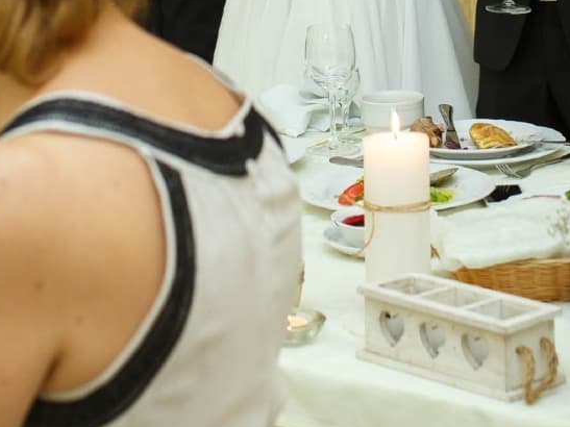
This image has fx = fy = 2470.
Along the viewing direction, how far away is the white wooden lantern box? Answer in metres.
2.54
